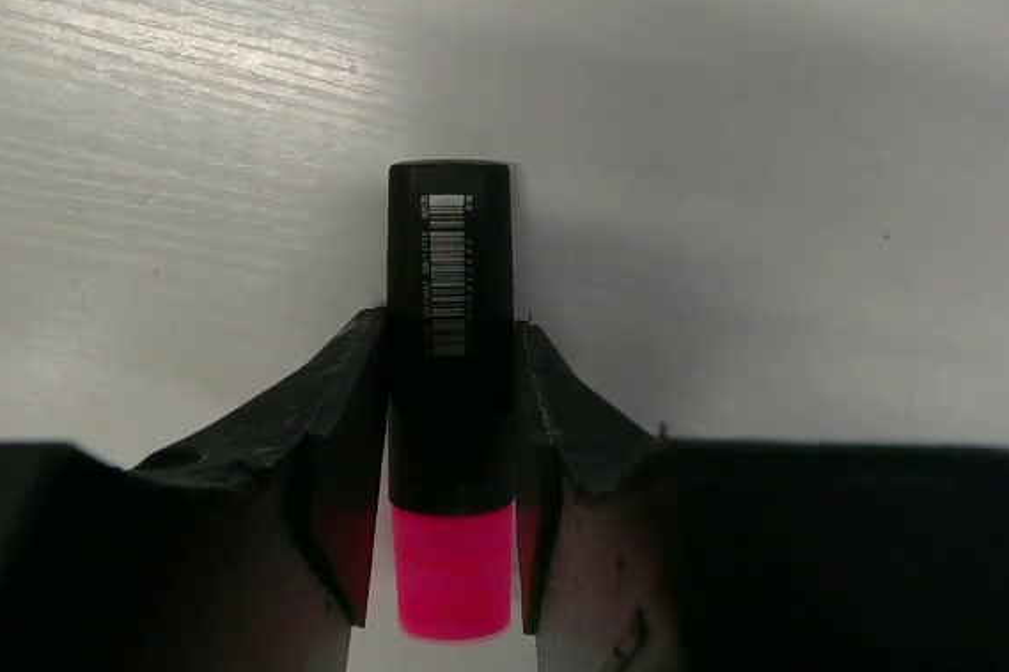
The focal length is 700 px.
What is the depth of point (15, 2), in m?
0.13
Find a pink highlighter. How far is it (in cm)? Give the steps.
Position in the image: (449, 206)
Edges: (451, 162), (451, 640)
Apparent span = 640 − 162 = 478 px
Actual span ≈ 10.1 cm
Distance from the camera = focal length × actual span ÷ apparent span = 700 × 10.1 ÷ 478 = 14.8 cm
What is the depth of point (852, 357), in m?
0.16
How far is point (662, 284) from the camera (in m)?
0.15
